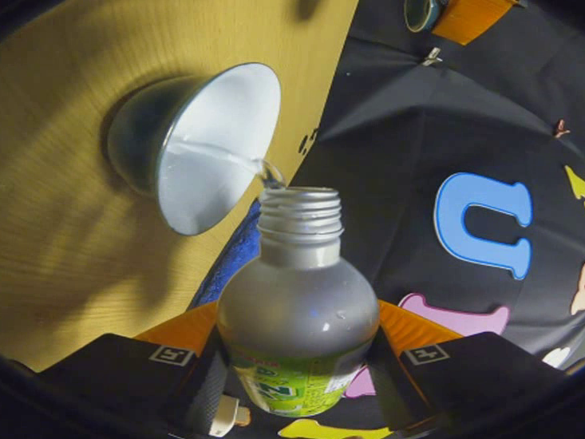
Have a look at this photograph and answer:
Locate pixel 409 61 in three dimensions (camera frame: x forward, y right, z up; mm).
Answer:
(465, 330, 509)

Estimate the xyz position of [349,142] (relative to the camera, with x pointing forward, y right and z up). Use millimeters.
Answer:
(594, 150, 229)

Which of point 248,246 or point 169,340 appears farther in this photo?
point 248,246

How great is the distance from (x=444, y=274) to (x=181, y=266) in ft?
1.526

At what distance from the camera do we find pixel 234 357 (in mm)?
90

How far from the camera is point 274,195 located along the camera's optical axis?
8.7cm

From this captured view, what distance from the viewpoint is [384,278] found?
0.431 meters

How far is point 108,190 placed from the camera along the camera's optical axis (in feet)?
0.327

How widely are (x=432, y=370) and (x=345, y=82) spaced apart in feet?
2.348

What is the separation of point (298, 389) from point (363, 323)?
0.050 meters

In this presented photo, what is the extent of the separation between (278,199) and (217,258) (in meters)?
0.233

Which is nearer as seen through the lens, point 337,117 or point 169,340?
point 169,340

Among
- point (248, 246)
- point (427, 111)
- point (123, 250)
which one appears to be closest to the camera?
point (123, 250)

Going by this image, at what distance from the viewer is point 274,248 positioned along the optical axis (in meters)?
0.089

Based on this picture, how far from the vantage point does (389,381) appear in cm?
6.4

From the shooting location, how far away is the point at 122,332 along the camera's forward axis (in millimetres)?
138

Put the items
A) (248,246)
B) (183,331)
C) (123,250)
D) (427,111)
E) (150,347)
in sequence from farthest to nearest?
(427,111) → (248,246) → (123,250) → (183,331) → (150,347)

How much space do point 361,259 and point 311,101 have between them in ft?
1.220

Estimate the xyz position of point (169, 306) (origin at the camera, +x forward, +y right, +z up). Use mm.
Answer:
(212, -129, -104)

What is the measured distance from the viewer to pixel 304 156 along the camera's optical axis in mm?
605

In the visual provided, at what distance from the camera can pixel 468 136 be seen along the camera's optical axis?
1.565 ft

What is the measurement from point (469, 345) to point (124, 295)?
212 mm
